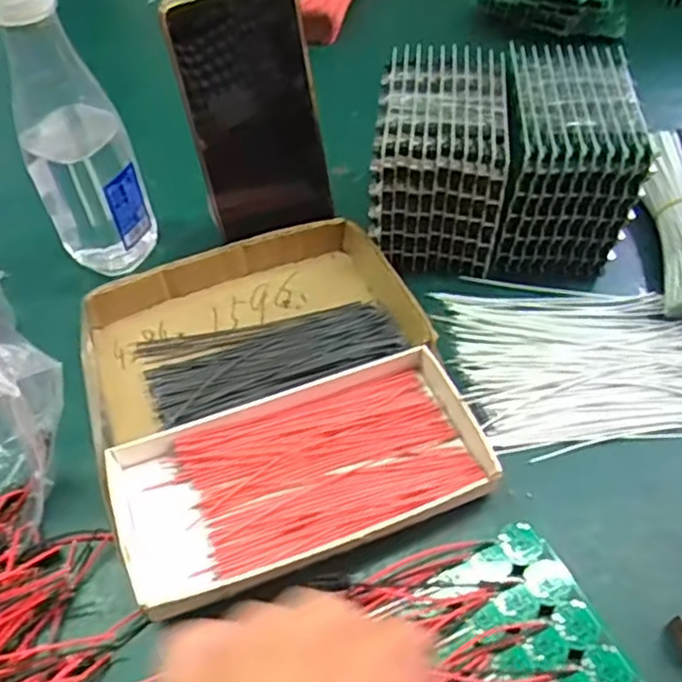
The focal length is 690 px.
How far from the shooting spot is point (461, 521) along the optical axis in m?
0.37

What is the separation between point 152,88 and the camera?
48.6 cm

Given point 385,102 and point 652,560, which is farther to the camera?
point 385,102

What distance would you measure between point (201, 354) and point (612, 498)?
24.8cm

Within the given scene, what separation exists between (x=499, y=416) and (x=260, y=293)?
6.75 inches

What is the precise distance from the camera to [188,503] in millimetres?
367

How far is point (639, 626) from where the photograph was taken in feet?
1.09

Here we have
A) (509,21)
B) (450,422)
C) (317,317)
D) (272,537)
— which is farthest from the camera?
(509,21)

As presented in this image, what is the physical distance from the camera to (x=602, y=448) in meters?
0.39

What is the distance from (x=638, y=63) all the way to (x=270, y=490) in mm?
573

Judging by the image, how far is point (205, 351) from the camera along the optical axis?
1.377 feet

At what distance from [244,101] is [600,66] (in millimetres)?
523

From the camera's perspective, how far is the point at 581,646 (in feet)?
1.05

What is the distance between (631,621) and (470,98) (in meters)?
0.30

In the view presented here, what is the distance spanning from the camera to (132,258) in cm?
47.5

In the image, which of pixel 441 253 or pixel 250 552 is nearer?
pixel 250 552

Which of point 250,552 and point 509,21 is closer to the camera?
point 250,552

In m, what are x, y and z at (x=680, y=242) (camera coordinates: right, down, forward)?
(0.218, -0.063, 0.443)

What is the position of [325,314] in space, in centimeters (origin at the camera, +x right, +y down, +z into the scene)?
(-1.0, -1.7, 43.9)

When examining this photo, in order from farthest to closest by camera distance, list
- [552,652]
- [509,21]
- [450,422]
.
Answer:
[509,21], [450,422], [552,652]

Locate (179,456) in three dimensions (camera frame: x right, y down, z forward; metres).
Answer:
(-0.089, 0.063, 0.381)

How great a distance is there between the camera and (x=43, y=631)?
0.34 meters

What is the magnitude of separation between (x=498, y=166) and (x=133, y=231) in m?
0.24
